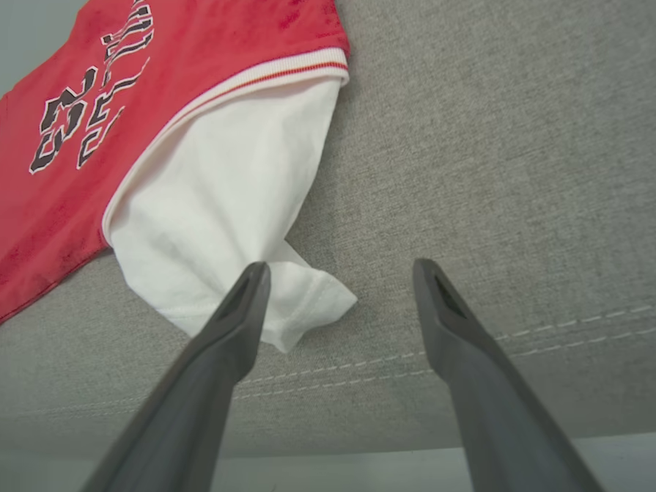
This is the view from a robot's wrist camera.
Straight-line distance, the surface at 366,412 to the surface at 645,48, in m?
Around 0.15 m.

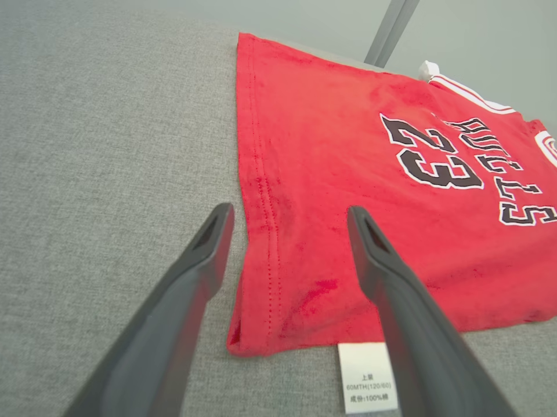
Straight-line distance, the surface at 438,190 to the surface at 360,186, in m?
Around 0.07 m.

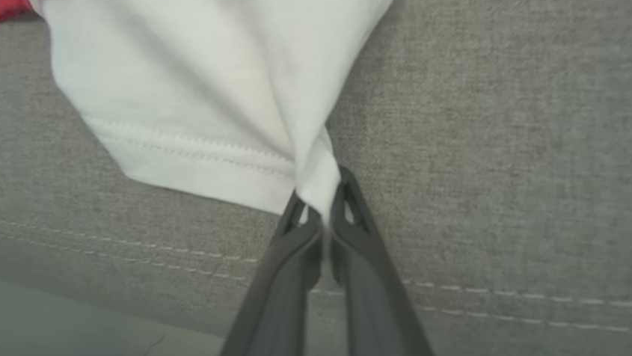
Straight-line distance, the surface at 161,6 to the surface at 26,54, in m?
Around 0.08 m.

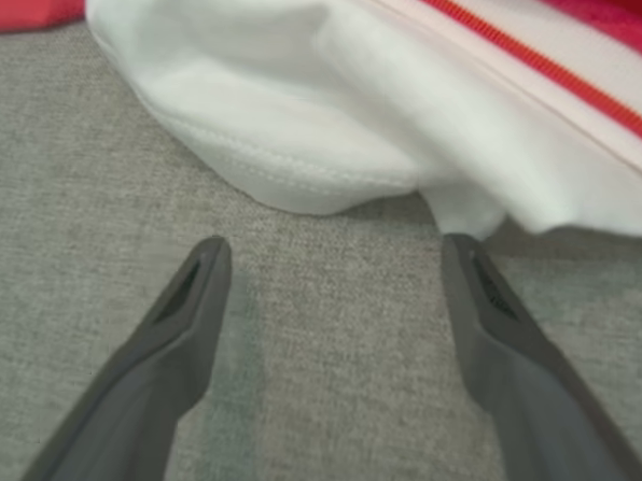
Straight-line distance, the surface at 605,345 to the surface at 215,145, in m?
Around 0.08 m.

